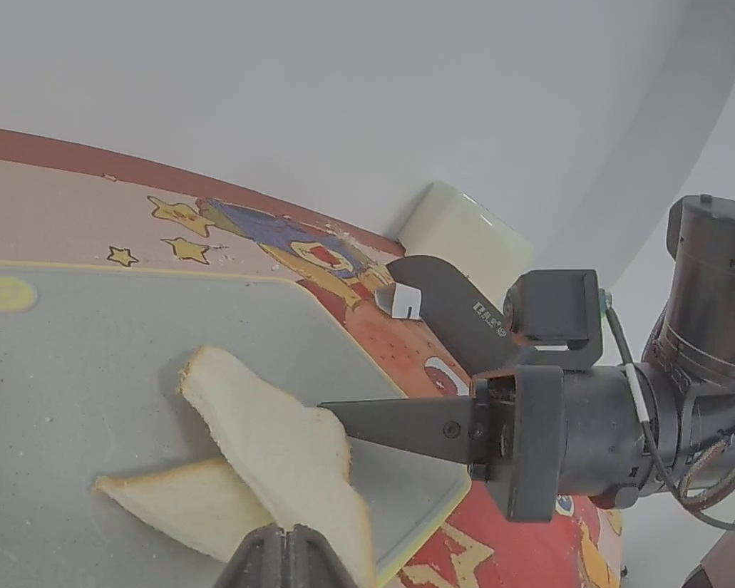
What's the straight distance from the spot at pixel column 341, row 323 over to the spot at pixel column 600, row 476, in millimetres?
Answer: Approximately 210 mm
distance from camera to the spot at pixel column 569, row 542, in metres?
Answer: Approximately 0.228 m
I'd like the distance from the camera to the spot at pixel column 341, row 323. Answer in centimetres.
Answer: Approximately 29.9 cm
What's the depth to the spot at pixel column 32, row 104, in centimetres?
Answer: Approximately 25.9 cm
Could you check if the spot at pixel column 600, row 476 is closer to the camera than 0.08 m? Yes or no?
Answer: No
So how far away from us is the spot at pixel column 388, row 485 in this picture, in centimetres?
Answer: Approximately 16.7 cm
